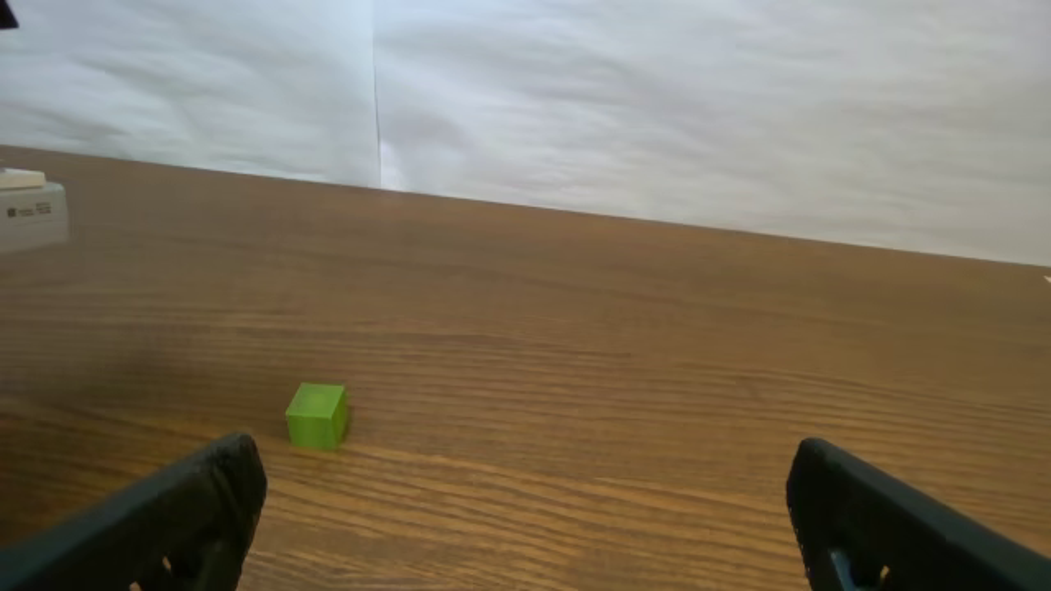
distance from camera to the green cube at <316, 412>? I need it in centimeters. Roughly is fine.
31 centimeters
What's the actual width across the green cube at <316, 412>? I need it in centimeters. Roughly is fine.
3 centimeters
